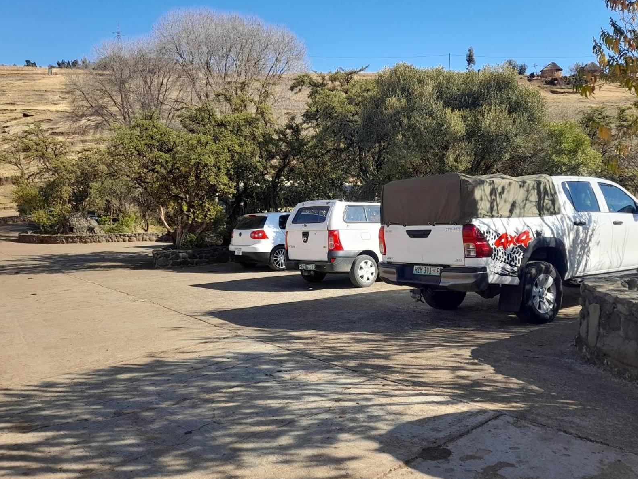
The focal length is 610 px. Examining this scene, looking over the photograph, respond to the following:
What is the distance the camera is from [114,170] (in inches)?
762

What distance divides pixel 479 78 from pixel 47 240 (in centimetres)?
1903

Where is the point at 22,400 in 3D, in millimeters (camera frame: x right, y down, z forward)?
(-2667, 1455, 5628)

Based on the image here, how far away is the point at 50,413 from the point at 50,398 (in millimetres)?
483

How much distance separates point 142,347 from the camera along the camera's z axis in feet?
24.7

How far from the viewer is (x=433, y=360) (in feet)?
20.8

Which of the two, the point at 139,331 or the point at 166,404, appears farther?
the point at 139,331

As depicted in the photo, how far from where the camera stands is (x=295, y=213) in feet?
42.7

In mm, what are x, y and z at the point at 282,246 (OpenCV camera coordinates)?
(-922, 183, 15784)

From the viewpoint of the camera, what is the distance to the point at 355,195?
65.9 ft

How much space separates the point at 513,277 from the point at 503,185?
122 centimetres

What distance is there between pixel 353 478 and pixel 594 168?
18.7 metres

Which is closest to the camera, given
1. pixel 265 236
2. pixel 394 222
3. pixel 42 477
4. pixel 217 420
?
pixel 42 477

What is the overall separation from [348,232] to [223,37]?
27264 millimetres

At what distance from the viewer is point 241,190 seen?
19834 mm

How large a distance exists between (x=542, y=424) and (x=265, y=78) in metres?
33.8

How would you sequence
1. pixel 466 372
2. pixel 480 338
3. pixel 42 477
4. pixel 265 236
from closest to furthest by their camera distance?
pixel 42 477, pixel 466 372, pixel 480 338, pixel 265 236

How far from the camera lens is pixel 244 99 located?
71.8ft

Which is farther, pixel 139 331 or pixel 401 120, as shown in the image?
pixel 401 120

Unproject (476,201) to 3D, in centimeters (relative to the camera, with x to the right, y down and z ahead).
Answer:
(198, -48, 756)

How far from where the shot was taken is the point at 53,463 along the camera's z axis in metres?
4.17

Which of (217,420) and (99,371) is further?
(99,371)

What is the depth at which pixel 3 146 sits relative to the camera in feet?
190
